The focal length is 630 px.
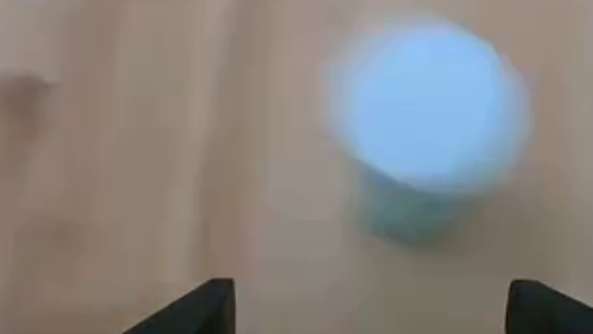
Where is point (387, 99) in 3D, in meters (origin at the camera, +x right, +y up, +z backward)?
(0.014, 0.010, -0.095)

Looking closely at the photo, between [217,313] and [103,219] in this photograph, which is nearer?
[217,313]

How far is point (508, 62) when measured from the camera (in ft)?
0.534

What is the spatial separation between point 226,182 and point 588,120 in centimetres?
9.3

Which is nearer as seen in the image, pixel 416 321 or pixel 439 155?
pixel 439 155

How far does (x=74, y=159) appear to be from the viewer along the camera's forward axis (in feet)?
0.539

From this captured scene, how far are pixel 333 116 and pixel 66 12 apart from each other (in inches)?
3.12

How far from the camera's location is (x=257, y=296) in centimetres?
15.1

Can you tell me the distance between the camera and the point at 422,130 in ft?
0.308

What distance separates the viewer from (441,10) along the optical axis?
0.168m

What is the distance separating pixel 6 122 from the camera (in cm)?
16.9

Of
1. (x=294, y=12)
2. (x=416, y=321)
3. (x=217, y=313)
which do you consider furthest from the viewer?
(x=294, y=12)

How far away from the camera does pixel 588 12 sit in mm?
165

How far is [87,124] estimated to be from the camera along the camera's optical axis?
16.7 cm

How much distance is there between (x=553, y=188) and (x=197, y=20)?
0.338 feet

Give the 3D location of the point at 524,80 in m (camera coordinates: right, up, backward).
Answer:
(0.059, 0.023, -0.161)
